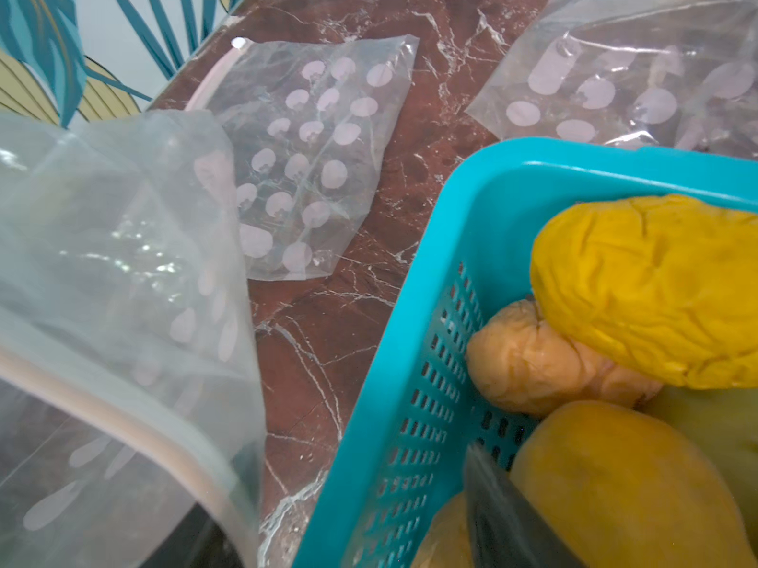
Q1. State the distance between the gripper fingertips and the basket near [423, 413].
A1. 5 centimeters from the fingertips.

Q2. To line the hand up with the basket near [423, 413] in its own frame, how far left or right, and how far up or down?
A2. Shift 3 centimeters to the right and 2 centimeters down.

